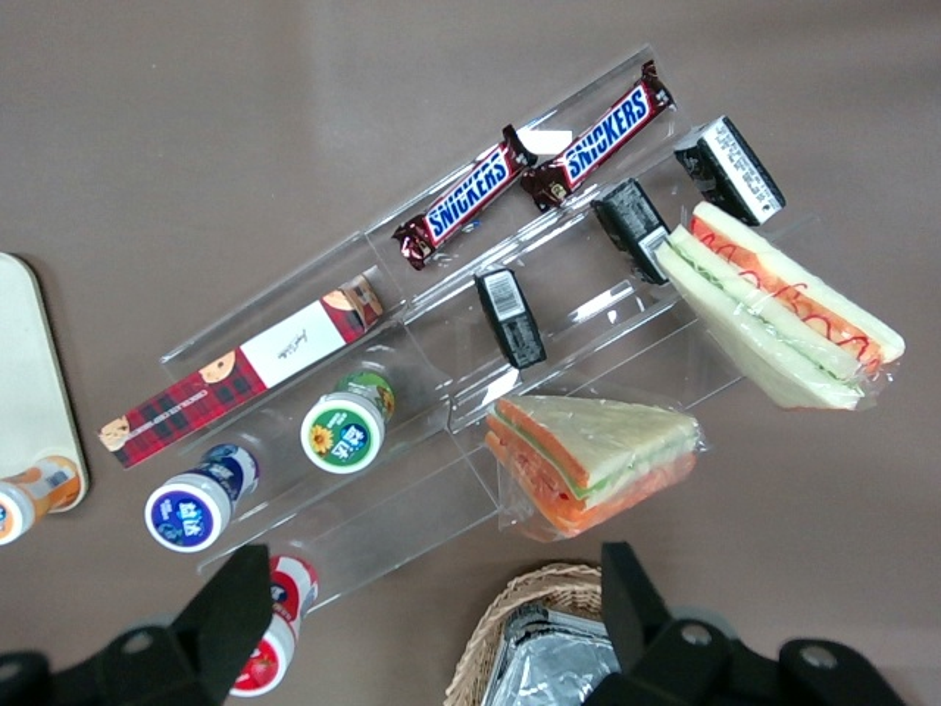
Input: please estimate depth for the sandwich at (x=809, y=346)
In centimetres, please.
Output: about 30 centimeters
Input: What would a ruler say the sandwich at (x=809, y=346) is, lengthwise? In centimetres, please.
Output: about 15 centimeters
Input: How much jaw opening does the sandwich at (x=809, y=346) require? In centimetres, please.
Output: about 7 centimeters
